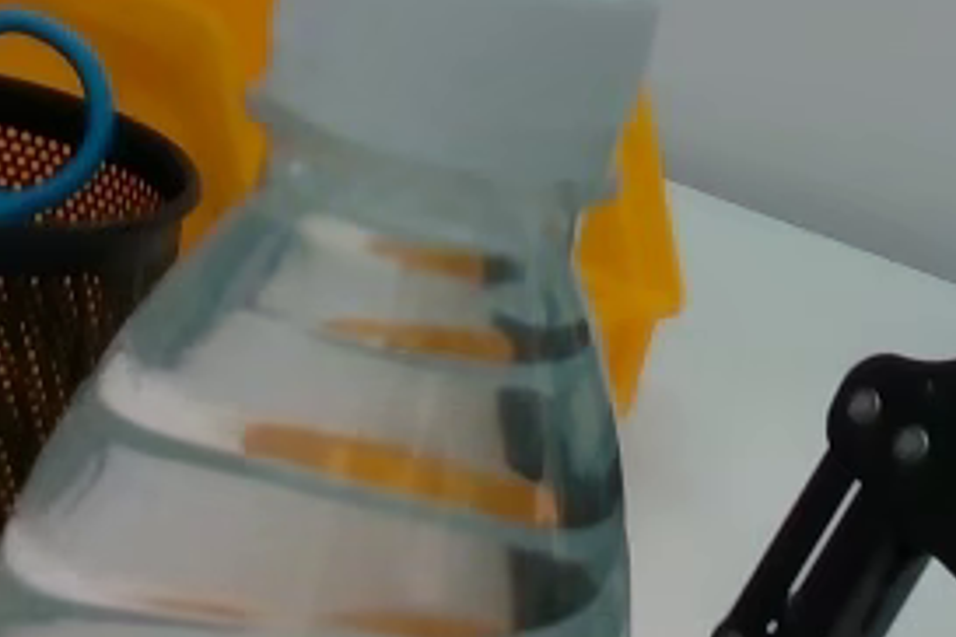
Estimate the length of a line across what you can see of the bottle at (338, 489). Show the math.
Actual size ≈ 5.1 cm
Endpoints: (54, 438), (622, 541)
Size in pixels = √((622 − 54)² + (541 − 438)²) = 577 px
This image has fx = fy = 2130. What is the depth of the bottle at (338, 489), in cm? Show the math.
Distance = focal length × actual size / size in pixels = 2130 × 5.1 / 577 = 18.8 cm
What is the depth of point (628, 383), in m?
0.495
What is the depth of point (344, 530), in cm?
17.7
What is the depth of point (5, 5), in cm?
41.1
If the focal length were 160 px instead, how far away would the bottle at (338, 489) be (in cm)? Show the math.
Distance = focal length × actual size / size in pixels = 160 × 5.1 / 577 = 1.4 cm
